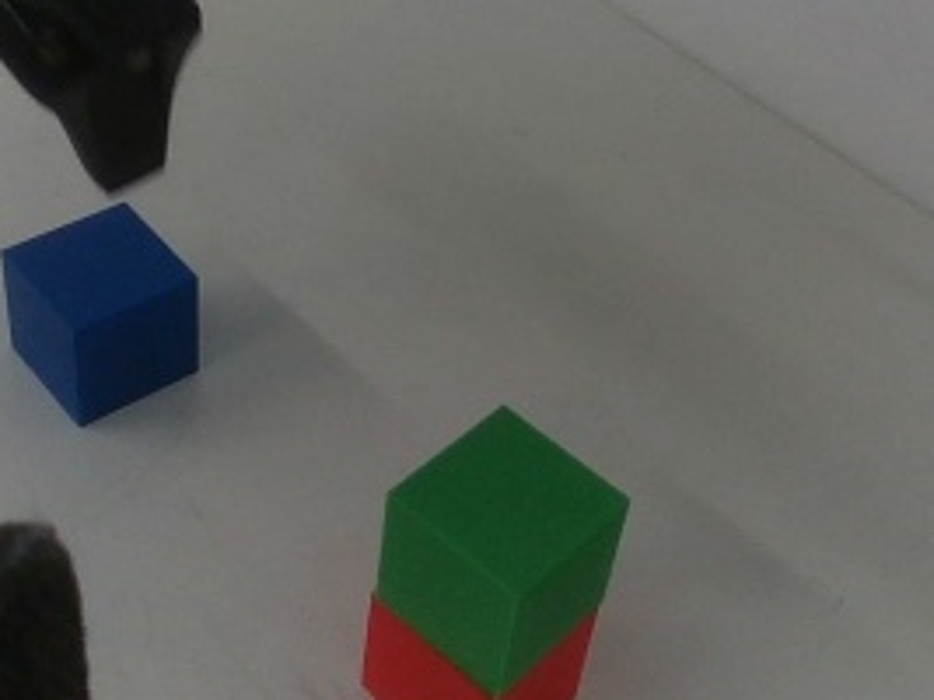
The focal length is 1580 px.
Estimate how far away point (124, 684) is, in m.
0.508
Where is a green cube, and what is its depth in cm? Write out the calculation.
Position in the image: (505, 519)
Edges: (423, 631), (572, 460)
Span in the image = sqrt((572 - 423)^2 + (631 - 460)^2) = 227 px
Actual span ≈ 6.7 cm
Distance = focal length * actual span / span in the image = 1580 * 6.7 / 227 = 46.6 cm
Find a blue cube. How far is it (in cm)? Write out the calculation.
Position in the image: (103, 292)
Edges: (20, 349), (187, 269)
Span in the image = sqrt((187 - 20)^2 + (349 - 269)^2) = 185 px
Actual span ≈ 7.1 cm
Distance = focal length * actual span / span in the image = 1580 * 7.1 / 185 = 60.6 cm
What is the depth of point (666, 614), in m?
0.555
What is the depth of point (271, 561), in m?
0.549
